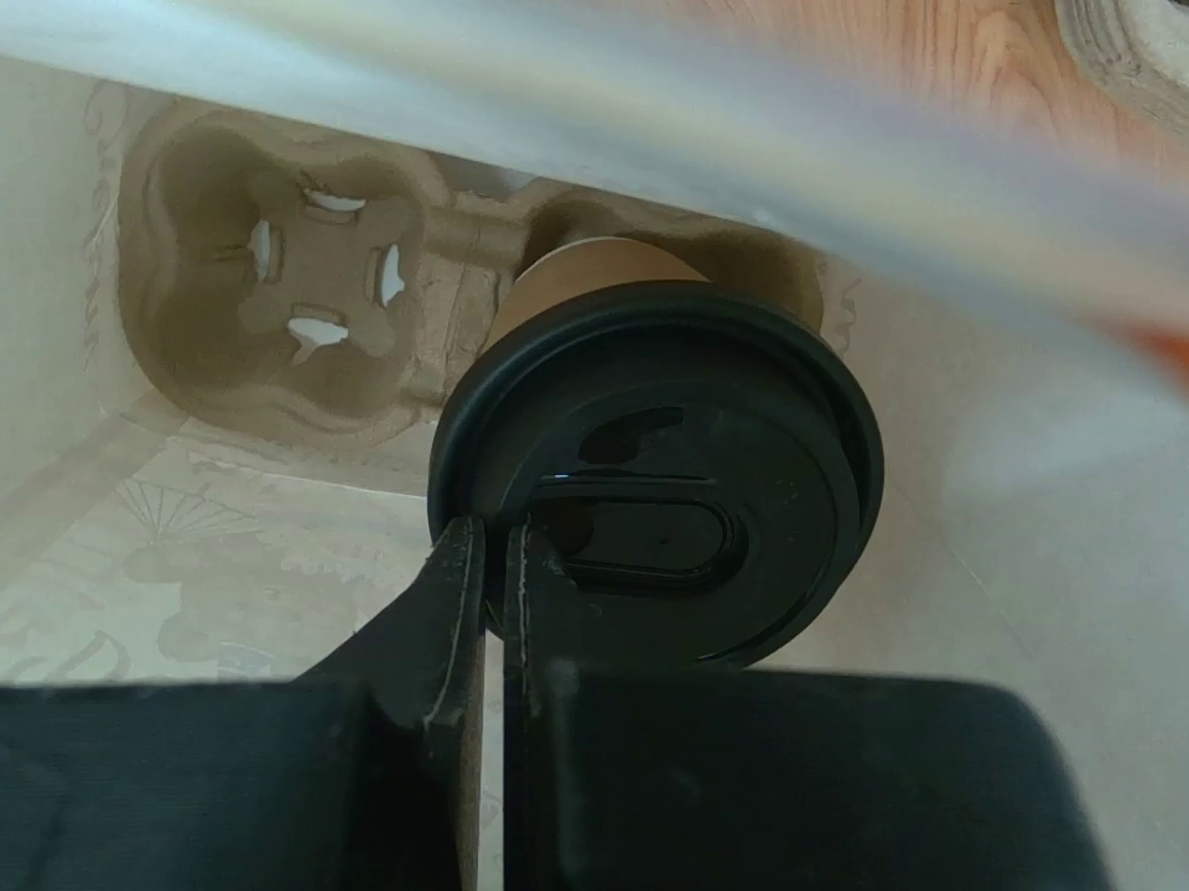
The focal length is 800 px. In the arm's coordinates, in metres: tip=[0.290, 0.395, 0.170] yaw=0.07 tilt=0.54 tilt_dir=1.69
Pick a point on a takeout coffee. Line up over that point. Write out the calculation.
Takeout coffee: at (659, 464)
Where the gripper would land: (507, 351)
Error right in the image ≈ 0.030 m
Error up in the image ≈ 0.017 m, ignoring height (the point only appears below the landing spot because of the viewpoint)
Image right, in the arm's axes = (cos(yaw), sin(yaw)) = (cos(0.07), sin(0.07)) = (0.998, 0.070)
Image up, in the arm's axes = (-sin(yaw), cos(yaw)) = (-0.070, 0.998)
Move = error right × image right + error up × image up = 0.030 × (0.998, 0.070) + 0.017 × (-0.070, 0.998) = (0.029, 0.019) m
Goal = tip + move = (0.290, 0.395) + (0.029, 0.019) = (0.319, 0.414) m
Length of the move = √(0.029² + 0.019²) = 0.035 m
Lined up to begin with (within 0.02 m)? 0.035 ≥ 0.02, so no
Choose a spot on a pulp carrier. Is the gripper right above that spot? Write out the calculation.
Pulp carrier: at (269, 279)
Where the gripper would land: (507, 351)
Error right in the image ≈ -0.086 m
Error up in the image ≈ 0.027 m
Image right, in the arm's axes = (cos(yaw), sin(yaw)) = (cos(0.07), sin(0.07)) = (0.998, 0.070)
Image up, in the arm's axes = (-sin(yaw), cos(yaw)) = (-0.070, 0.998)
Move = error right × image right + error up × image up = -0.086 × (0.998, 0.070) + 0.027 × (-0.070, 0.998) = (-0.088, 0.021) m
Goal = tip + move = (0.290, 0.395) + (-0.088, 0.021) = (0.202, 0.416) m
Length of the move = √((-0.088)² + 0.021²) = 0.090 m
Lined up (within 0.02 m)? 0.090 ≥ 0.02, so no
